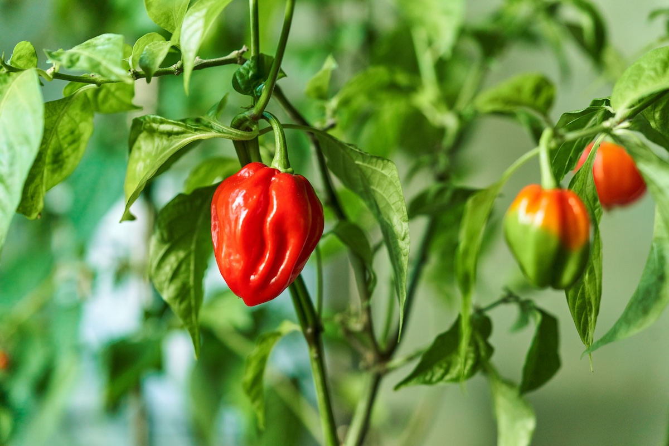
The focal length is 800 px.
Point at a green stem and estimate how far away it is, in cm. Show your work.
Position in the image: (279, 144)
Opposite edges: (268, 111), (285, 171)
Apparent size = sqrt((285 - 268)**2 + (171 - 111)**2) = 62 px
True size ~ 2.3 cm
Distance = focal length * true size / apparent size = 800 * 2.3 / 62 = 29.7 cm
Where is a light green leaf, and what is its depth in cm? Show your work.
Position in the image: (376, 199)
Opposite edges: (325, 133), (400, 329)
Apparent size = sqrt((400 - 325)**2 + (329 - 133)**2) = 210 px
True size ~ 7.7 cm
Distance = focal length * true size / apparent size = 800 * 7.7 / 210 = 29.3 cm
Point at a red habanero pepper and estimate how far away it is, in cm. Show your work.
Position in the image: (263, 231)
Opposite edges: (251, 305), (273, 168)
Apparent size = sqrt((273 - 251)**2 + (305 - 168)**2) = 139 px
True size ~ 5.0 cm
Distance = focal length * true size / apparent size = 800 * 5.0 / 139 = 28.8 cm
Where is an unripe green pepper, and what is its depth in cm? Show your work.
Position in the image: (549, 235)
Opposite edges: (534, 184), (562, 289)
Apparent size = sqrt((562 - 534)**2 + (289 - 184)**2) = 109 px
True size ~ 3.3 cm
Distance = focal length * true size / apparent size = 800 * 3.3 / 109 = 24.2 cm
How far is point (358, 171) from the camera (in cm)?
29.7
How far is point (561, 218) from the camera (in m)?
0.24
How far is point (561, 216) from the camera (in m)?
0.24
